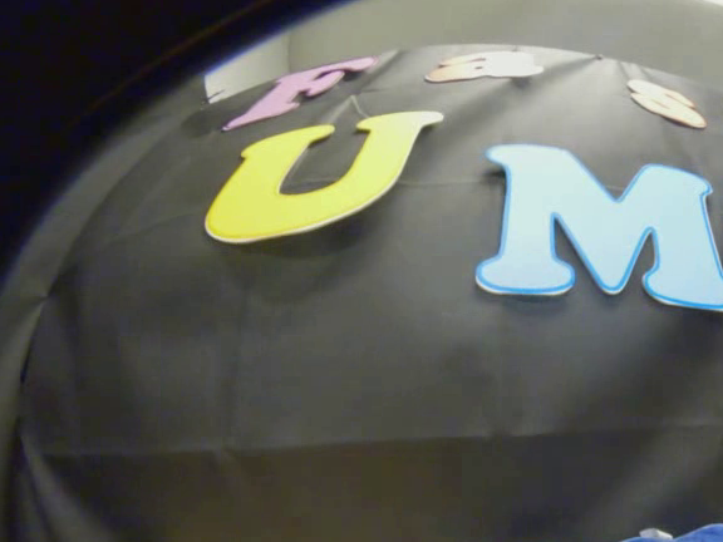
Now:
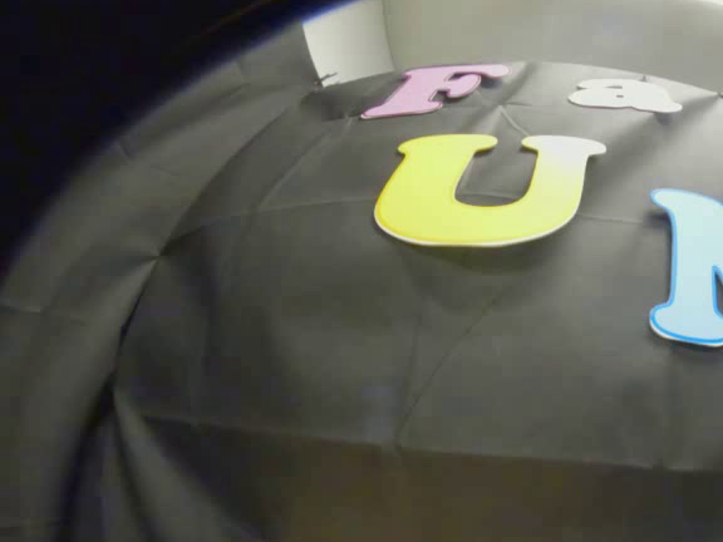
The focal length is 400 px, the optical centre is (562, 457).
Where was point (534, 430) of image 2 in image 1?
[358, 413]
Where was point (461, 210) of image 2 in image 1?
[283, 201]
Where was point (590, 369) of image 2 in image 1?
[411, 338]
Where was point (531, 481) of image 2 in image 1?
[364, 467]
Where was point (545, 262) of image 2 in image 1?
[367, 238]
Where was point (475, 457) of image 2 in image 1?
[305, 449]
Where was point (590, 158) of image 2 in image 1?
[424, 128]
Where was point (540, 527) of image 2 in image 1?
[383, 516]
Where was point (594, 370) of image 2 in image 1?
[415, 339]
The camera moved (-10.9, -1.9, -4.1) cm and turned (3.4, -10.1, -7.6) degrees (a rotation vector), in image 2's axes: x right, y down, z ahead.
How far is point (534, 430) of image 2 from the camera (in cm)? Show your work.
Same point in image 1: (358, 413)
Lens distortion: too large to triangulate
Depth ≈ 47.4 cm
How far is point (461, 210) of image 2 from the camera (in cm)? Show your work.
Same point in image 1: (283, 201)
Lens distortion: too large to triangulate
Depth ≈ 44.8 cm
